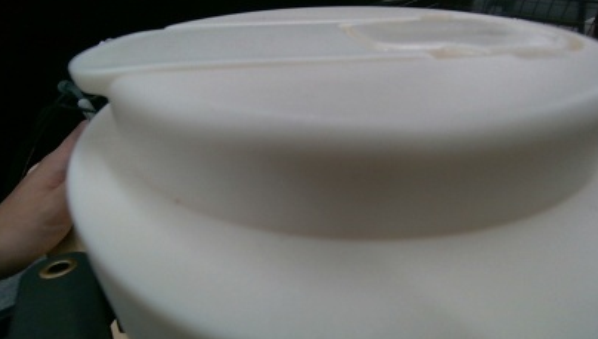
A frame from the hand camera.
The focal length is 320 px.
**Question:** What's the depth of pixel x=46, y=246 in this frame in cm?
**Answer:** The camera is separated from pixel x=46, y=246 by 27.6 cm.

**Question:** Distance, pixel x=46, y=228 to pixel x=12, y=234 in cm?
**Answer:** Measured point to point, pixel x=46, y=228 and pixel x=12, y=234 are 2.3 cm apart.

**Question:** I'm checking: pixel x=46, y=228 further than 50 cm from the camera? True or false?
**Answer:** false

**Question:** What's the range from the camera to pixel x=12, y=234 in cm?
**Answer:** The z-distance from the camera to pixel x=12, y=234 is 26.1 cm.

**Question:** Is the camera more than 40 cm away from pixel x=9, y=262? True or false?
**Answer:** false

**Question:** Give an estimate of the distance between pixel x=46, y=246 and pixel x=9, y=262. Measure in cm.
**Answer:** Measured point to point, pixel x=46, y=246 and pixel x=9, y=262 are 2.6 cm apart.

